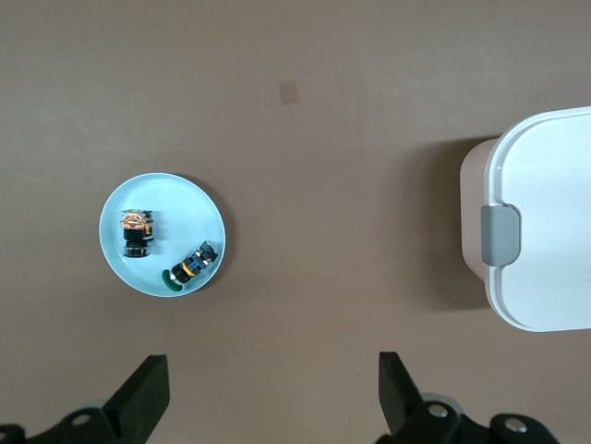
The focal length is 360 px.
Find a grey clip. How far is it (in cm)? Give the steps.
Position in the image: (503, 236)
Edges: (500, 204), (500, 266)
Size in pixels = 266 - 204 = 62 px
Real size ≈ 6.5 cm
Distance = focal length · real size / size in pixels = 360 · 6.5 / 62 = 37.7 cm
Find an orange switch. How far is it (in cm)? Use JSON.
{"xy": [137, 232], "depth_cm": 50.3}
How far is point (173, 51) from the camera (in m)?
0.485
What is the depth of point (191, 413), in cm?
59.2
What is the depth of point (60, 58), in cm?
49.0
